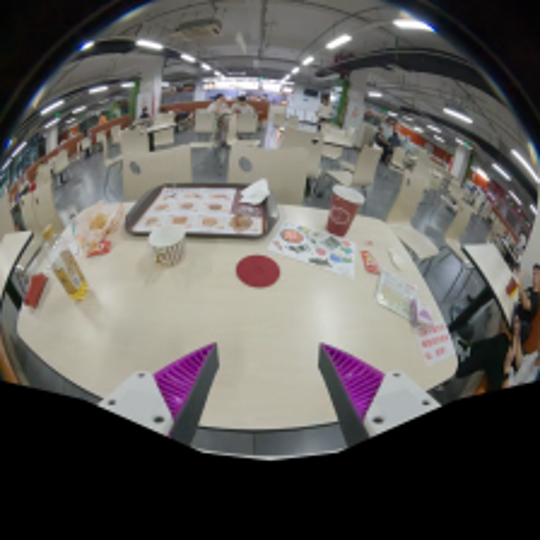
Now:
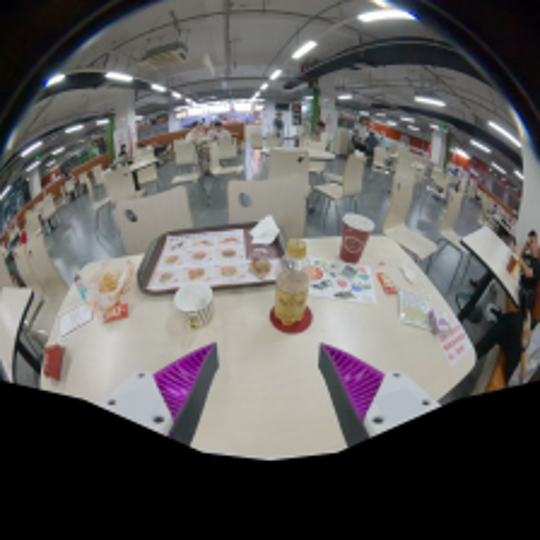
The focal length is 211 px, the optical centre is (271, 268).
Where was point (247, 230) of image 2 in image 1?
[239, 190]
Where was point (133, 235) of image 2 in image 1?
[134, 186]
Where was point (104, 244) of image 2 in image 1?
[111, 200]
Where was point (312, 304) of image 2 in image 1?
[282, 264]
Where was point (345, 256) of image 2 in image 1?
[331, 227]
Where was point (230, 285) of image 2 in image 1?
[206, 234]
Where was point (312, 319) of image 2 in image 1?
[278, 277]
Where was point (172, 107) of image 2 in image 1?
[200, 77]
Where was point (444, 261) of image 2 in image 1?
[445, 270]
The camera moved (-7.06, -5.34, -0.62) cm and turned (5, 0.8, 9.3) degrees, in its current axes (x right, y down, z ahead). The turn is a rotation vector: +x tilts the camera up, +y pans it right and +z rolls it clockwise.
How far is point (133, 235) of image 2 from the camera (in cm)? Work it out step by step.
Match in image 1: (134, 186)
Lens distortion: too large to triangulate
Depth by eye ~ 77.0 cm
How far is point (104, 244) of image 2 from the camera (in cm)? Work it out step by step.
Match in image 1: (111, 200)
Lens distortion: too large to triangulate
Depth by eye ~ 204.3 cm
